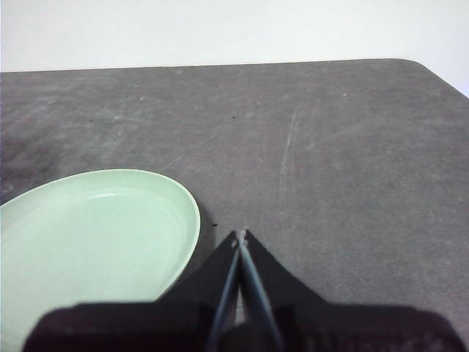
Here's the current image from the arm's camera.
**What about the shallow pale green plate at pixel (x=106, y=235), within 40 cm of the jaw tips? Write 1 for yes and 0 for no.**
1

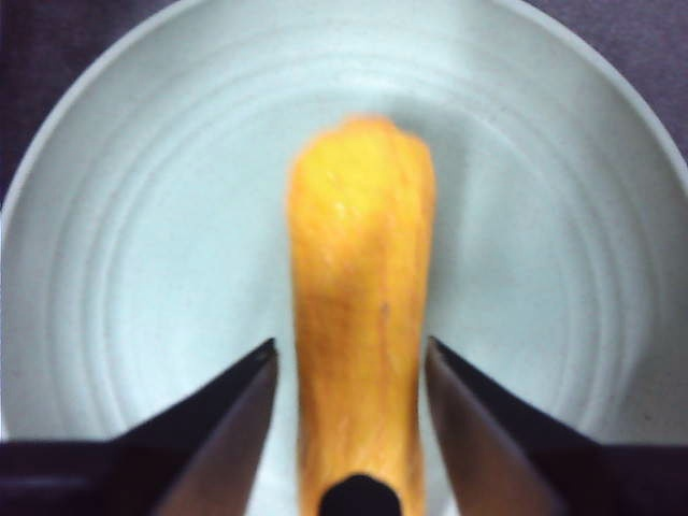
**What about the plate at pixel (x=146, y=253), within 20 cm of the jaw tips? Write 1 for yes and 0 for no.**
1

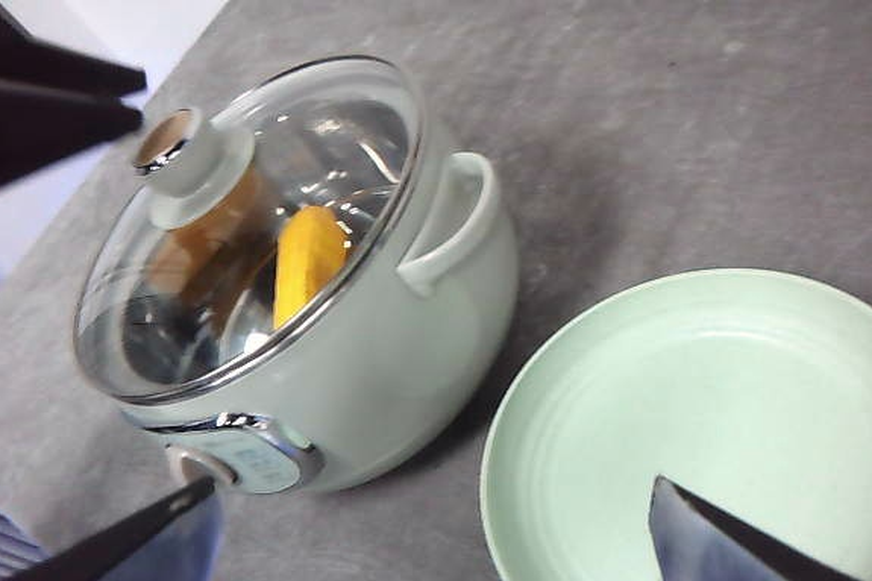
**What about the plate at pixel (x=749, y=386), within 60 cm of the jaw tips? Write 1 for yes and 0 for no.**
1

